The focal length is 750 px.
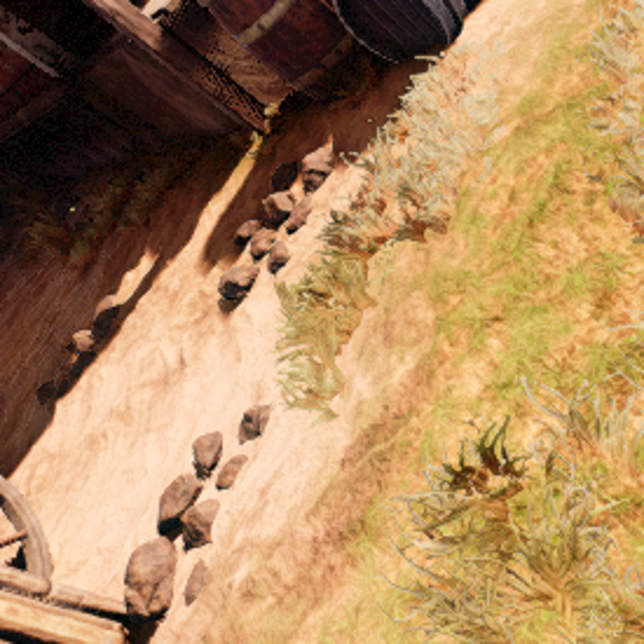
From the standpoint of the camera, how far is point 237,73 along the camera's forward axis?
4415mm

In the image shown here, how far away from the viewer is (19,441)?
4917mm

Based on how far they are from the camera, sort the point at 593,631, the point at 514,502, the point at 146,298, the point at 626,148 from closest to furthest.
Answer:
the point at 593,631, the point at 514,502, the point at 626,148, the point at 146,298

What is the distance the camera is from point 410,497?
5.90 feet

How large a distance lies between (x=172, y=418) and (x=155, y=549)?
860mm

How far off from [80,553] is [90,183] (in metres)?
5.65

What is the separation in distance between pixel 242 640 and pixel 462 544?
80cm

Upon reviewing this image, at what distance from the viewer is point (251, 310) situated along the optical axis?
3.35m

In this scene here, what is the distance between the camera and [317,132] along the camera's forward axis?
12.9 feet

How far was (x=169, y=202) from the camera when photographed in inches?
208

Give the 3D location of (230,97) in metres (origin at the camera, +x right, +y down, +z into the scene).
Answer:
(-0.51, -1.34, 4.44)

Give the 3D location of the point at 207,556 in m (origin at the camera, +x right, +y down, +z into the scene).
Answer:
(-0.33, 0.71, 2.50)

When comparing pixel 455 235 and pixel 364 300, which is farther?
pixel 364 300

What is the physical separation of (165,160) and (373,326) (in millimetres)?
3948

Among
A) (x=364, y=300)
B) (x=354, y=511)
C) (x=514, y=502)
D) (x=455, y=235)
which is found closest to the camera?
(x=514, y=502)

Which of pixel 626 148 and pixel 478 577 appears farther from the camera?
pixel 626 148

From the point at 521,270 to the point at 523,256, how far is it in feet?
0.15

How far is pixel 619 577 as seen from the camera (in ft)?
4.84

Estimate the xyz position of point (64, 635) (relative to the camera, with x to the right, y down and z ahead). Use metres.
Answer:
(-0.74, 0.92, 2.51)

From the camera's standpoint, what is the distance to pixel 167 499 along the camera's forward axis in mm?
2826

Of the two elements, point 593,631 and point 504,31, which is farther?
point 504,31

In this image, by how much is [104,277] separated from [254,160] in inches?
66.0

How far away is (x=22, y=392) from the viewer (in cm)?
551
